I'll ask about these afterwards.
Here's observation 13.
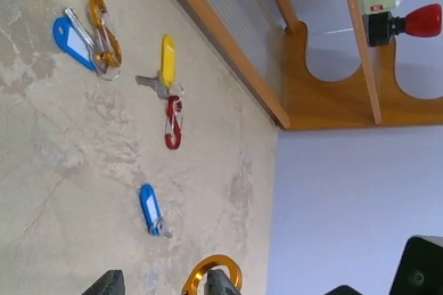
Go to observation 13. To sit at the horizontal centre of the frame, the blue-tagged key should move right.
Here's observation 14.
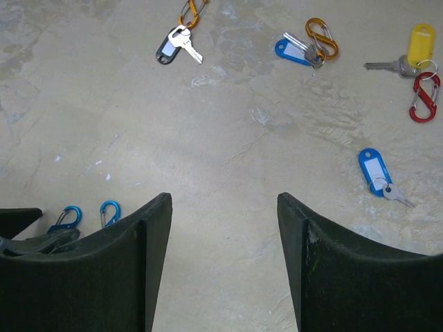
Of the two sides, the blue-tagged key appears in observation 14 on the right.
